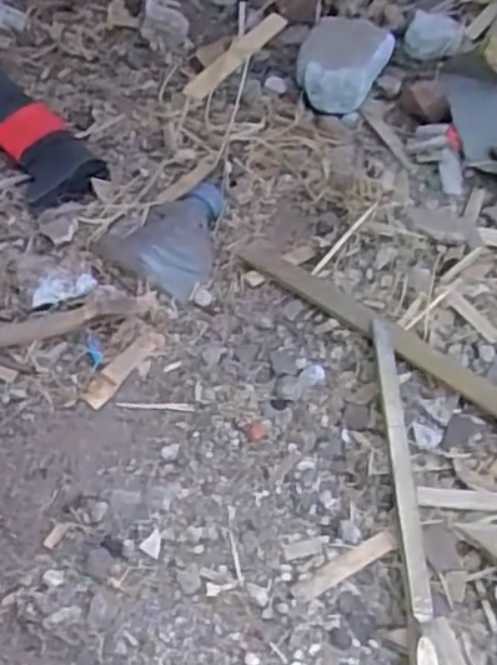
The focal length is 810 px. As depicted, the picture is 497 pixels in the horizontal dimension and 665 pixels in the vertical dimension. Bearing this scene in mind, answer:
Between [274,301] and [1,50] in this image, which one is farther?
[1,50]

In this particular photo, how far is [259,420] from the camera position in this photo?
57.7 cm

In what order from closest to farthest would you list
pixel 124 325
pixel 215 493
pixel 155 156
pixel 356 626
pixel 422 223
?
pixel 356 626, pixel 215 493, pixel 124 325, pixel 422 223, pixel 155 156

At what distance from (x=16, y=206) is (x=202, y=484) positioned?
0.313 metres

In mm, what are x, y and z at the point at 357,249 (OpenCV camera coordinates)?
(90, -68, 674)

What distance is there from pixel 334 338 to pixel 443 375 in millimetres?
89

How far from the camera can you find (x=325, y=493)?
0.541 meters

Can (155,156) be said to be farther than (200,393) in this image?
Yes

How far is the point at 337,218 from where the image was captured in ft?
2.319

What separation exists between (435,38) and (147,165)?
0.374 meters

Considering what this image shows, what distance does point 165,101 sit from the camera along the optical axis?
84.0 centimetres

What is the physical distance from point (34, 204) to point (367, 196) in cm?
28.6

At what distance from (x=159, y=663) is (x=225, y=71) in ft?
2.002

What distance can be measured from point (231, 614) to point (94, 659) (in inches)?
3.29

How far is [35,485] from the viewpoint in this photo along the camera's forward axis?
54.1 centimetres

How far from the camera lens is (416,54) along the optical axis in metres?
0.916

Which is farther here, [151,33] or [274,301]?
[151,33]

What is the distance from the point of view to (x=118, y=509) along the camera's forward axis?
0.524 m

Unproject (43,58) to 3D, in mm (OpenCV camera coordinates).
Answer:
(-220, -293, 886)

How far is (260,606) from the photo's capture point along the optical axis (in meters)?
0.487

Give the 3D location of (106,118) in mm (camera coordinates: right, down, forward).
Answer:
(-138, -208, 805)

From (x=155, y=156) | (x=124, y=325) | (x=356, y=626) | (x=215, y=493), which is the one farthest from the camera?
(x=155, y=156)

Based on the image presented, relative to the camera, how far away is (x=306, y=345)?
0.630m
